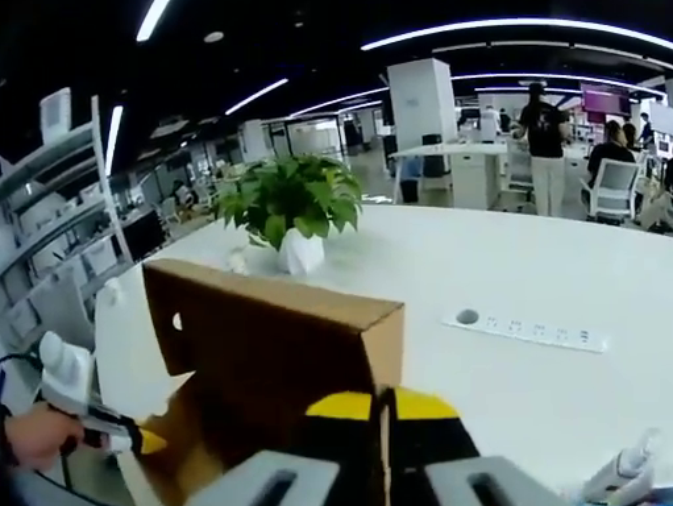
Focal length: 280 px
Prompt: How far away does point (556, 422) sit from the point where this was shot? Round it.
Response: Roughly 21 centimeters

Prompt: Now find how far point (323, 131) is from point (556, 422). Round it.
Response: Roughly 641 centimeters

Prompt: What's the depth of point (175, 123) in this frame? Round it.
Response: Roughly 471 centimeters

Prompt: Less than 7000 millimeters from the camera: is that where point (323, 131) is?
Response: Yes

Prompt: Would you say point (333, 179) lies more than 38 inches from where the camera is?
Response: No

